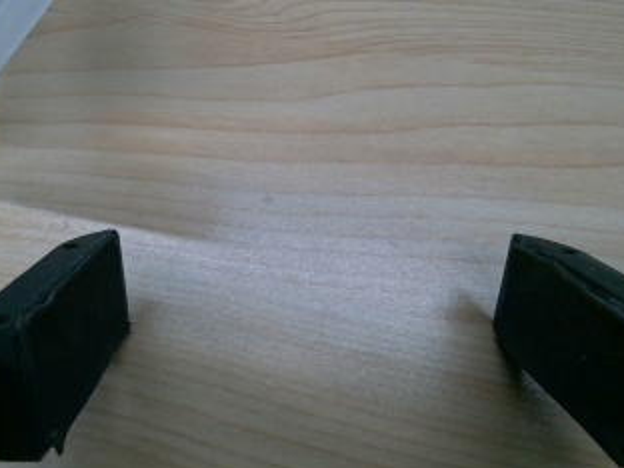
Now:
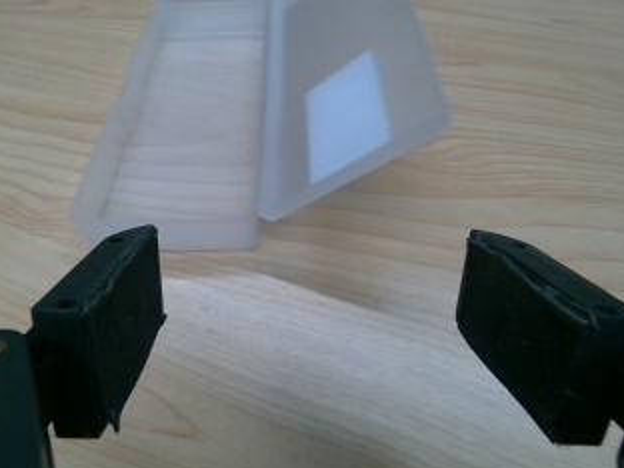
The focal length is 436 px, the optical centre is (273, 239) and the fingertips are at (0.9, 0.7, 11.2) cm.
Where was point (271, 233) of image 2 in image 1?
[0, 138]
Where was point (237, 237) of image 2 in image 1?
out of view
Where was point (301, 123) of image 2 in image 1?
out of view
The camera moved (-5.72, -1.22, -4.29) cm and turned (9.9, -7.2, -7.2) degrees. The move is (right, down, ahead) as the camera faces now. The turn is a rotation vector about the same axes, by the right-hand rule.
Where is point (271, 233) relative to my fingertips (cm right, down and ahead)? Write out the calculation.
Same point in image 1: (0, 138)
Lens distortion: small
Without the rotation = (0, 138) rotated by (-9.9, 7.2, 7.2) degrees = (86, 192)
Parallax in x = 86 - 271 = -185 px
Pixels from centre = 86 - 273 = -187 px
Depth = (focal length · move right - pixels from centre · move ahead) / parallax = (436 · (-5.72) - (-187) · (-4.29)) / (-185) = (-2493.92 - 802.23) / (-185) = -3296.15 / (-185) = 17.8 cm
Right of the camera = (x - centre x) · depth / focal length = (271 - 273) · 17.8 / 436 = -0.1 cm
Down from the camera = (y - centre y) · depth / focal length = (233 - 239) · 17.8 / 436 = -0.2 cm
Offset = (right, down, depth) - fingertips = (-0.1, -0.2, 17.8) - (0.9, 0.7, 11.2) = (-1.0, -0.9, 6.6) cm
Between the fingers? no
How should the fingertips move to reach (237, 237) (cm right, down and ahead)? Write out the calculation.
Same point in image 1: out of view, so can't triangulate
Depth by eye ≈ 17.8 cm
Right of the camera = (x - centre x) · depth / focal length = (237 - 273) · 17.8 / 436 = -1.5 cm
Down from the camera = (y - centre y) · depth / focal length = (237 - 239) · 17.8 / 436 = -0.1 cm
Offset = (right, down, depth) - fingertips = (-1.5, -0.1, 17.8) - (0.9, 0.7, 11.2) = (-2.4, -0.8, 6.6) cm
Between the fingers? no
